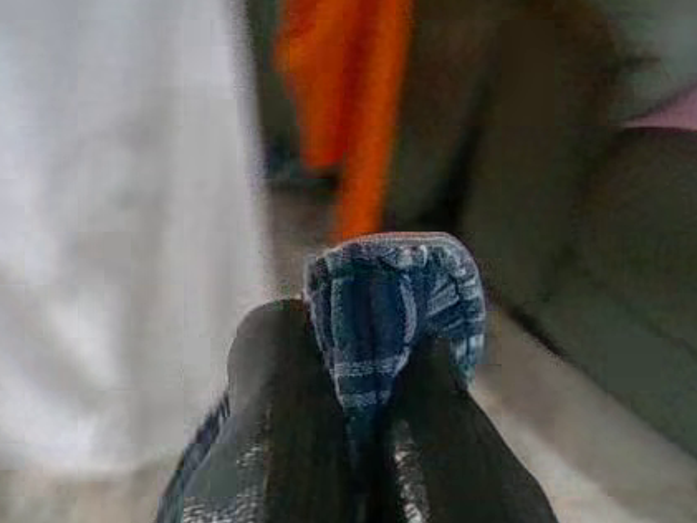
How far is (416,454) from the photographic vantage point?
0.208 feet

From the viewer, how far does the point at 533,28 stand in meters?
0.848

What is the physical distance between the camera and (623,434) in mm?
973

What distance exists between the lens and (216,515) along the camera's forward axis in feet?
0.190

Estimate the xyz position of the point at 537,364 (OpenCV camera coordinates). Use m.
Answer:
(0.286, 0.159, 1.048)

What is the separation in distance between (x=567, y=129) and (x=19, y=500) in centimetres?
81.1

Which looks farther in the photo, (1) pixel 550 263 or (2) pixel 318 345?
(1) pixel 550 263

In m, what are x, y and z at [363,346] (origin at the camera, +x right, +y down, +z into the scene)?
(0.002, 0.009, 0.073)

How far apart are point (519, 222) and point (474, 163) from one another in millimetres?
104

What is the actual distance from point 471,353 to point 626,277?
2.709ft

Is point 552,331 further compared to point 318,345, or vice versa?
point 552,331

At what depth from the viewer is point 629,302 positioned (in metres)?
0.857

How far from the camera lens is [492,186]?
95.1 centimetres

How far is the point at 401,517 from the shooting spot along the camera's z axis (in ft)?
0.198

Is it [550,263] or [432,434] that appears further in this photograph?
[550,263]

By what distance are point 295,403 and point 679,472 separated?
1.017m

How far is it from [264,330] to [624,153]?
0.827 m

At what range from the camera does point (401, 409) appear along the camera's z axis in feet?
0.224

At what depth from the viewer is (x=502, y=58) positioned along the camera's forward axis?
87.8 cm

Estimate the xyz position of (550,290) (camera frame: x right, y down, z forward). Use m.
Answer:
(0.275, 0.041, 0.950)

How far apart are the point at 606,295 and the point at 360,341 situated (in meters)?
0.866
